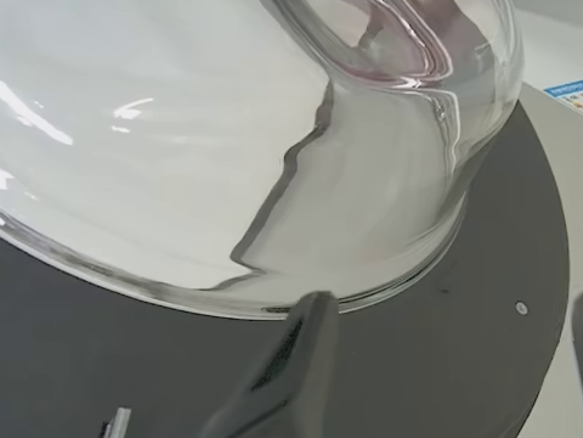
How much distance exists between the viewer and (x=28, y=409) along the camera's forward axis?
0.667 feet

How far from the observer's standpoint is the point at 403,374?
25.9 cm

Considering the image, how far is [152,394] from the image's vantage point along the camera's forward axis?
21.6 cm

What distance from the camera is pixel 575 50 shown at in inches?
20.35

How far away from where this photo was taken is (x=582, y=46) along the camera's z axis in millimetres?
507
